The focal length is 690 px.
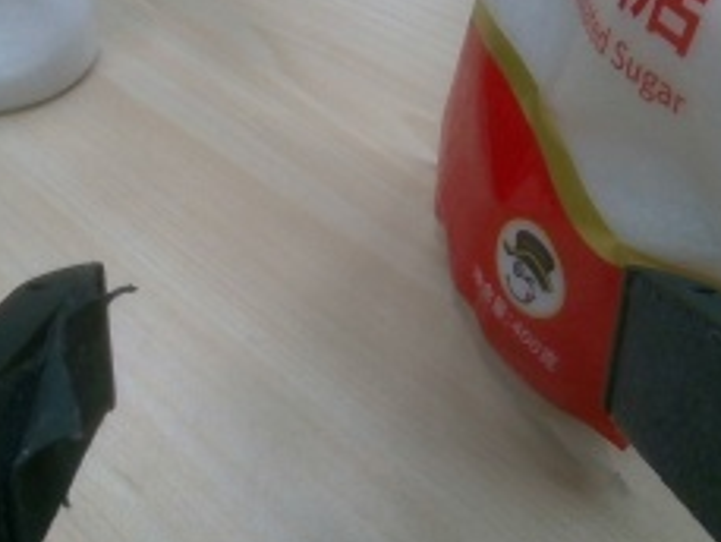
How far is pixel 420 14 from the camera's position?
308 mm

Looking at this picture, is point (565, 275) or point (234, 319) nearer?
point (565, 275)

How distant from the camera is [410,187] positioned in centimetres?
23.0

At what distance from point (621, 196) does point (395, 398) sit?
0.241ft

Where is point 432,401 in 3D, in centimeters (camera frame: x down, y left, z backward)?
(3.3, -1.8, -17.5)

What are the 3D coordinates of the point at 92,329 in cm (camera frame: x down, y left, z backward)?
(0.7, 3.4, -8.4)

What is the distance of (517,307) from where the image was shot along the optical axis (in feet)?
0.538

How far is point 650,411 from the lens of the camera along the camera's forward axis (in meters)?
0.096

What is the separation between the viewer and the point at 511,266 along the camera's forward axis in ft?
0.533

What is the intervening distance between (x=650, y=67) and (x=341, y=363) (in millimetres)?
99

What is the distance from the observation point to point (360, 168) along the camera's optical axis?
0.769 feet

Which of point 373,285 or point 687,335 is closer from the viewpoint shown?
point 687,335

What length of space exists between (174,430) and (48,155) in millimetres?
116

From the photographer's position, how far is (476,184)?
17.3 cm

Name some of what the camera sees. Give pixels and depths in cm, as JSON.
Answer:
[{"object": "sugar bag", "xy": [650, 83], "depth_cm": 12.0}]

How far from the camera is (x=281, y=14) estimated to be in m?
0.298

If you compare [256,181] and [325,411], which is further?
[256,181]

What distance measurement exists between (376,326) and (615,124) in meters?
0.084
